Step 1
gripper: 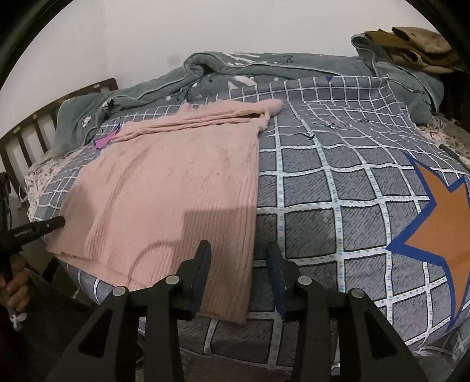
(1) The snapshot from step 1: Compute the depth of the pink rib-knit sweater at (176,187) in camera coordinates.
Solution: approx. 6.5 inches
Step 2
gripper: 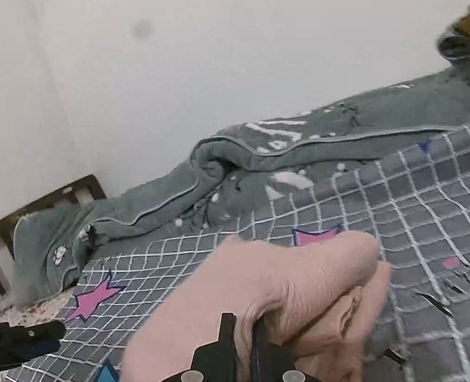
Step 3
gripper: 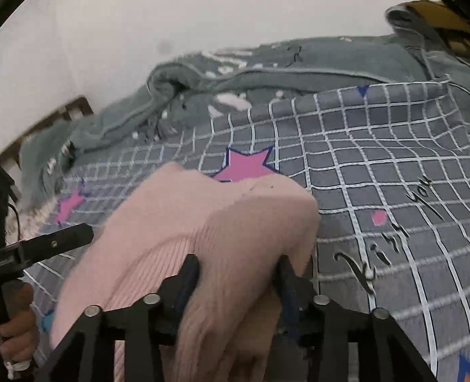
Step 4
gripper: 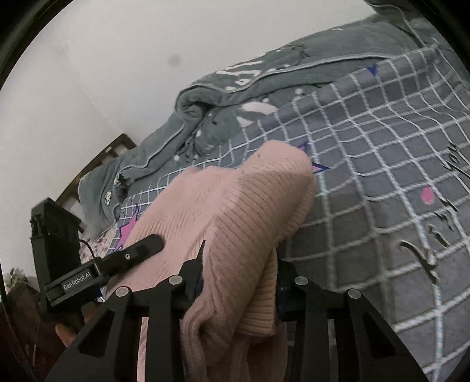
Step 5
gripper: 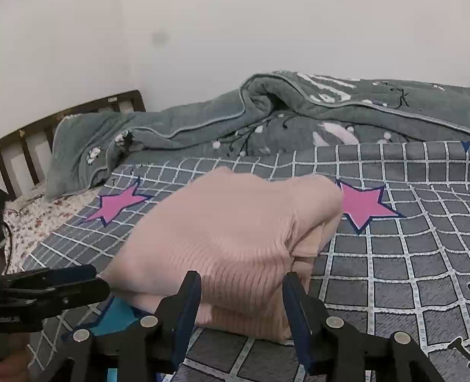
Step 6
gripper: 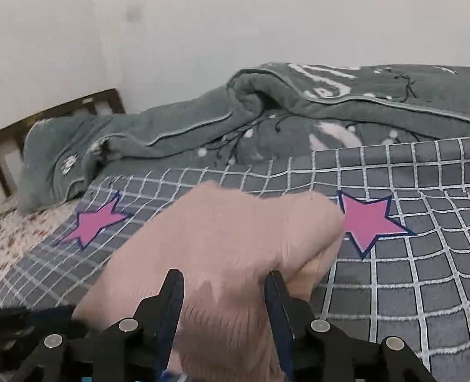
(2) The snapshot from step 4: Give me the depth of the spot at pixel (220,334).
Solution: approx. 2.6 inches
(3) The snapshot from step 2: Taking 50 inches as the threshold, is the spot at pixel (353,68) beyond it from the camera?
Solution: no
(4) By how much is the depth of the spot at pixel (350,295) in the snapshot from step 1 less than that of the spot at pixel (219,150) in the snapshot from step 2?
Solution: 21.7 inches
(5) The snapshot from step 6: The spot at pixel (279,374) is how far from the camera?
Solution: approx. 5.1 inches
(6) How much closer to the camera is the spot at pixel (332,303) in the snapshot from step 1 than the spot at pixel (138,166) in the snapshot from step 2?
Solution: 45.2 inches
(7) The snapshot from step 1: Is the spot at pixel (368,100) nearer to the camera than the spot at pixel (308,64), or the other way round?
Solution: the spot at pixel (368,100)
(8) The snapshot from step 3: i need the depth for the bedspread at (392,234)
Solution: approx. 5.6 inches
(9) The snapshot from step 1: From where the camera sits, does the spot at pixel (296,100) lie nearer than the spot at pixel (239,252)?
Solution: no
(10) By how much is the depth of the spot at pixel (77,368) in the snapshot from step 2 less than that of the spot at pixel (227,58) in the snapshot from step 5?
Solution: 22.7 inches
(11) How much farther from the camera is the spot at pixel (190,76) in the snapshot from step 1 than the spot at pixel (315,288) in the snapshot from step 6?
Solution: 11.4 inches
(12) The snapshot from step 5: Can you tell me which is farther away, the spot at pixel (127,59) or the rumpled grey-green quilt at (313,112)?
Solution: the spot at pixel (127,59)
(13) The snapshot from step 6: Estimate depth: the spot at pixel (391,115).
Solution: approx. 14.2 inches
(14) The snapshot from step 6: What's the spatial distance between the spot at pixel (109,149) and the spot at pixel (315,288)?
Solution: approx. 23.1 inches
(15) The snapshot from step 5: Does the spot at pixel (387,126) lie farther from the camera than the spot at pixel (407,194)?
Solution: yes
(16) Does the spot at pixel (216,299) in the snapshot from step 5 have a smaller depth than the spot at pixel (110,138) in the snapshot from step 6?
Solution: yes
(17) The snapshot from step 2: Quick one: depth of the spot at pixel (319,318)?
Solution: approx. 4.6 inches
